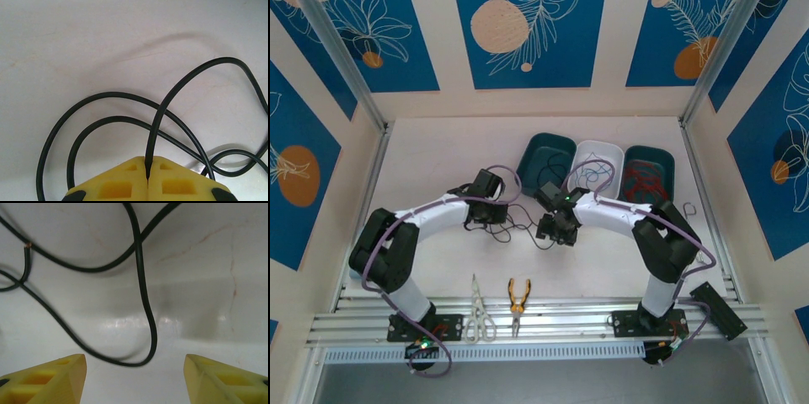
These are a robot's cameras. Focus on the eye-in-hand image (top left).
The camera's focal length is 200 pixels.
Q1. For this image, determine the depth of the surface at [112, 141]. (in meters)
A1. It's 0.122 m away.

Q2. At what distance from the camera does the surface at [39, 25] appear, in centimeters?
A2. Roughly 11.0 cm.

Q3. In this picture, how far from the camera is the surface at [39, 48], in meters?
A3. It's roughly 0.111 m from the lens.

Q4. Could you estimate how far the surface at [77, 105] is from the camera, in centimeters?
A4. The surface at [77, 105] sits about 11.5 cm away.

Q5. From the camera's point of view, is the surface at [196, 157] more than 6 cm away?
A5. Yes

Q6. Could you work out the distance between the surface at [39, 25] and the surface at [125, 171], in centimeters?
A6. Somewhere around 8.9 cm.

